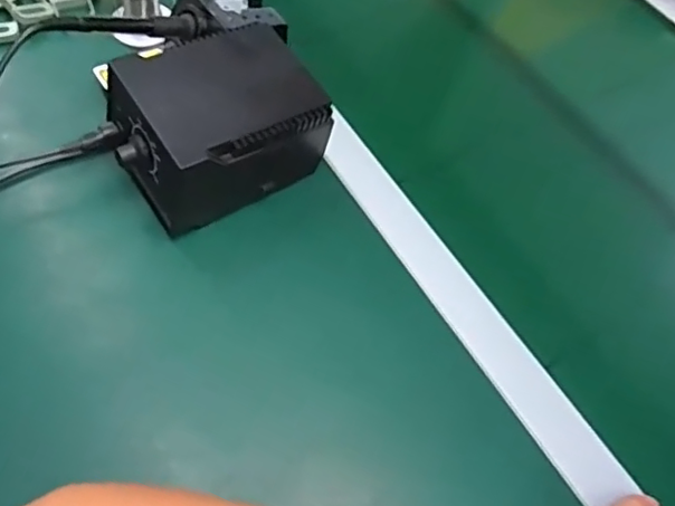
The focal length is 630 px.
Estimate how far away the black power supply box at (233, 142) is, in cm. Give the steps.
Endpoints: (120, 162), (311, 73)
Actual size ~ 16.4 cm
Apparent size = sqrt((311 - 120)**2 + (162 - 73)**2) = 211 px
Depth = focal length * actual size / apparent size = 630 * 16.4 / 211 = 49.0 cm
